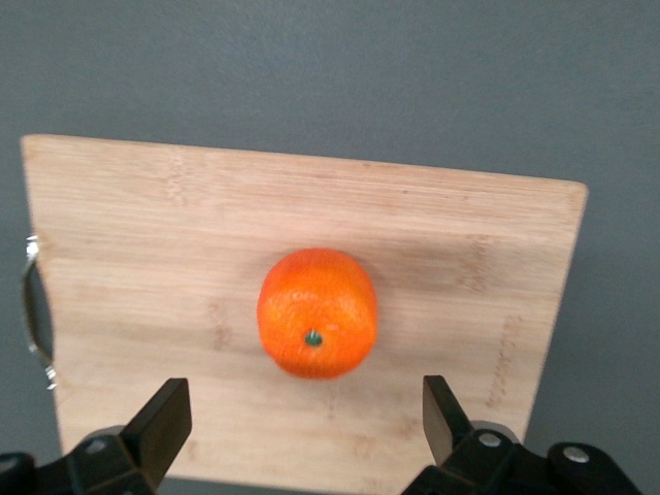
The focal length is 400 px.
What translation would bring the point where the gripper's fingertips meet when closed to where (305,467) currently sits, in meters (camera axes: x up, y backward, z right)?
(-0.094, -0.124, -0.009)

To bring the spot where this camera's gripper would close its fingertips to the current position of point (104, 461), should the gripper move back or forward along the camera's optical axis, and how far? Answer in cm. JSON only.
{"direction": "back", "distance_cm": 6.6}

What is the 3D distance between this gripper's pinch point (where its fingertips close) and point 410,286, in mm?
109

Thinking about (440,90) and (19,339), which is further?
(19,339)

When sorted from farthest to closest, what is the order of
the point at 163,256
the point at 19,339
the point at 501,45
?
the point at 19,339 → the point at 163,256 → the point at 501,45

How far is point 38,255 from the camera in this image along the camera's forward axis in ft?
0.823

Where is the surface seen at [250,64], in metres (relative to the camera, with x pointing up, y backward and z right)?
(0.107, -0.228, -0.048)

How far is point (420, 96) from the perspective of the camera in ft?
0.752

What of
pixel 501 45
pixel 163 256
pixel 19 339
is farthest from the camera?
pixel 19 339

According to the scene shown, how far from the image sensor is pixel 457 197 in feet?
0.759

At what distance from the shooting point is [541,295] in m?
0.245

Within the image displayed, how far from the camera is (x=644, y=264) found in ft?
0.821

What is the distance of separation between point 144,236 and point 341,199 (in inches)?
4.85

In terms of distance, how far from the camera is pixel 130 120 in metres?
0.238

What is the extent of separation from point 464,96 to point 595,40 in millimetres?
75

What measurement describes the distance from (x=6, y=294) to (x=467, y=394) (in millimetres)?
319

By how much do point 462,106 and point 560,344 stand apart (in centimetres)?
16.9

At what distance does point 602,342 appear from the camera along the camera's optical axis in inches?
10.42

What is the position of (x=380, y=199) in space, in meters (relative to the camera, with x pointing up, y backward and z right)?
(0.031, -0.233, 0.027)

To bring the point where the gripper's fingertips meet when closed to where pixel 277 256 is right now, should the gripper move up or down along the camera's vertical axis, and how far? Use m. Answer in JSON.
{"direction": "up", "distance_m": 0.060}

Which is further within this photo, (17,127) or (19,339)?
(19,339)

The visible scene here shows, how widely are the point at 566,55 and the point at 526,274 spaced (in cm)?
12.6

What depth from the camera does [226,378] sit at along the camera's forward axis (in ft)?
0.885

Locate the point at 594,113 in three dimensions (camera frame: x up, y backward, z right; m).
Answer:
(0.080, -0.229, 0.151)

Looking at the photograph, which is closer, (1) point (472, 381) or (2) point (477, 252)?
(2) point (477, 252)

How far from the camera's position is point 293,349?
0.654ft

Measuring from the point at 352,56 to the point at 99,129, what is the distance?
15.7 cm
